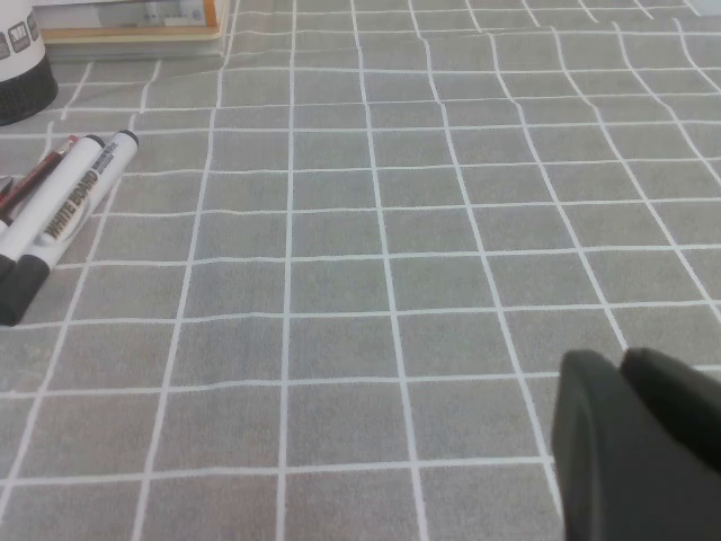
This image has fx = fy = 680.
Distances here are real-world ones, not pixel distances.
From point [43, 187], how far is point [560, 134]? 0.300 m
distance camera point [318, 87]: 0.470 m
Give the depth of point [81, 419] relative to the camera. 0.267 m
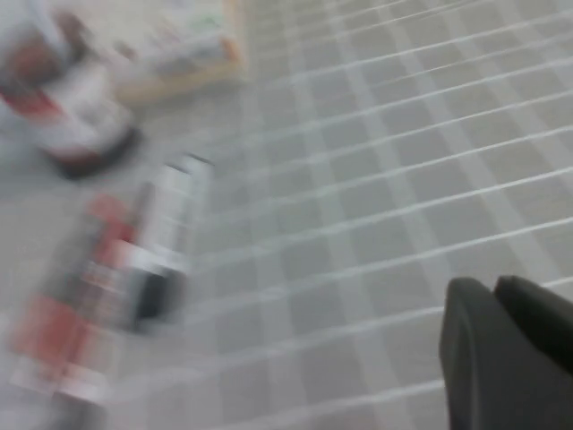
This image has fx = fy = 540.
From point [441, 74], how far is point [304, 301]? 0.239 m
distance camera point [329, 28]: 0.566 m
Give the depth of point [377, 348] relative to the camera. 0.273 m
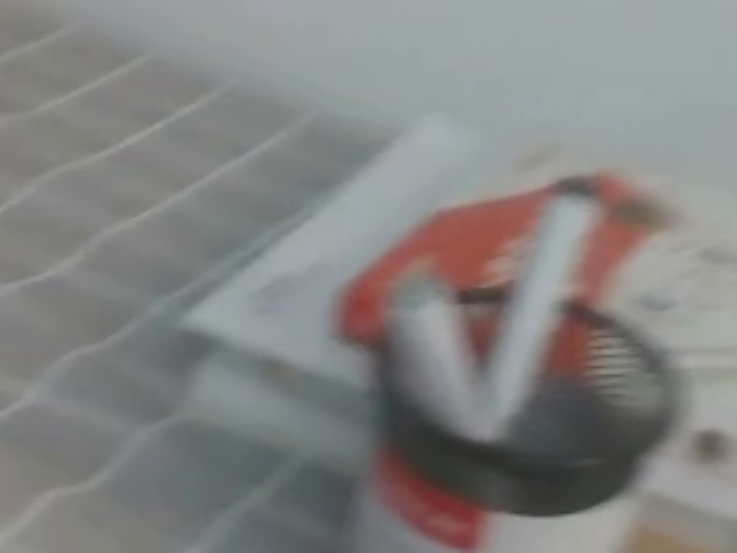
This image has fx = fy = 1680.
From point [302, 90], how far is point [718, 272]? 0.299 m
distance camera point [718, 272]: 0.651 m
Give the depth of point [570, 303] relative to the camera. 0.529 m
